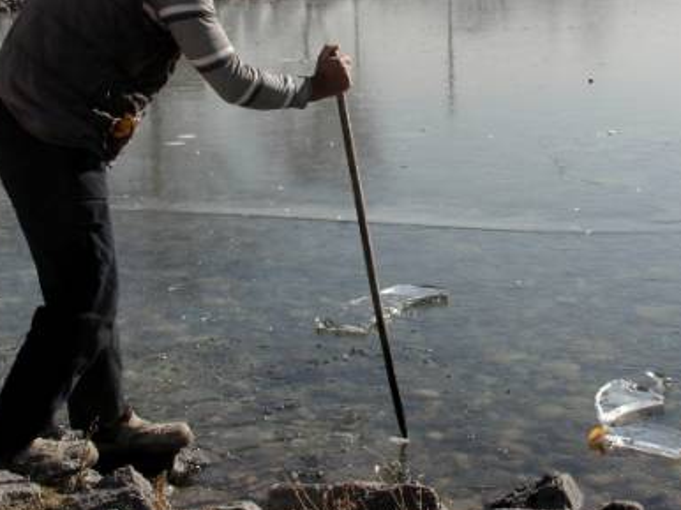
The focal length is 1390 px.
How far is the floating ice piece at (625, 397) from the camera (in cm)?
455.9
